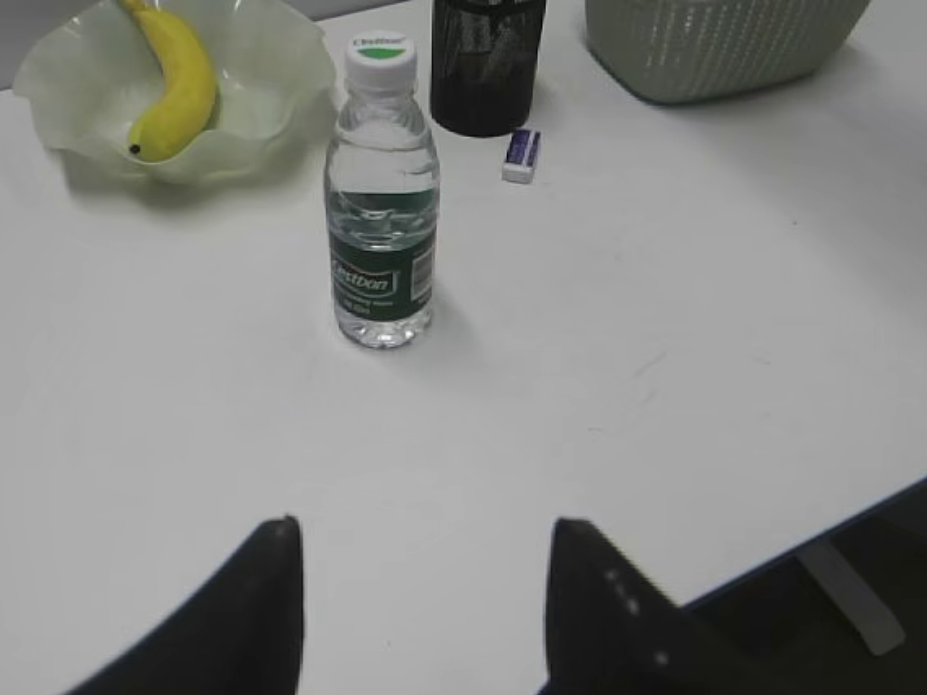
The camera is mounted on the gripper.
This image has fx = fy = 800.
In the wrist camera view, aligning the jaws with the bottle near <382, 158> takes a move of 15 millimeters left and 32 millimeters up.
